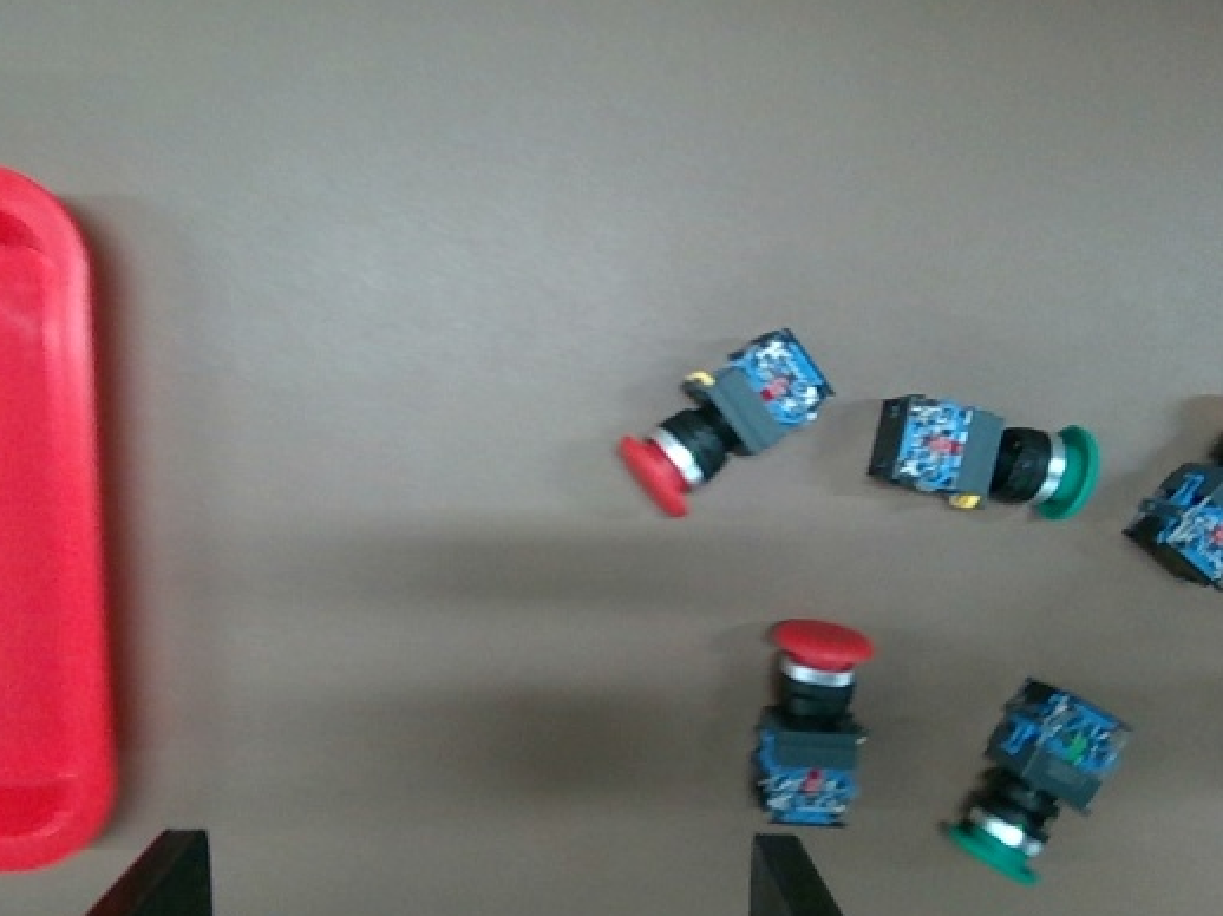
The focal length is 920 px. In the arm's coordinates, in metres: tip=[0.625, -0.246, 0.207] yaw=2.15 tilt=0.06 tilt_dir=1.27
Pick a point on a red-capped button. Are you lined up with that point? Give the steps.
Red-capped button: pixel (829, 648)
Where the gripper would land: (495, 588)
Error right in the picture ≈ 0.129 m
Error up in the picture ≈ -0.021 m
Picture right, in the arm's axes = (cos(yaw), sin(yaw)) = (cos(2.15), sin(2.15)) = (-0.547, 0.837)
Picture up, in the arm's axes = (-sin(yaw), cos(yaw)) = (-0.837, -0.547)
Move = error right * picture right + error up * picture up = 0.129 * (-0.547, 0.837) + (-0.021) * (-0.837, -0.547) = (-0.053, 0.119) m
Target = tip + move = (0.625, -0.246) + (-0.053, 0.119) = (0.572, -0.127) m
Length of the move = sqrt((-0.053)^2 + 0.119^2) = 0.130 m
Lined up (within 0.02 m)? 0.130 >= 0.02, so no
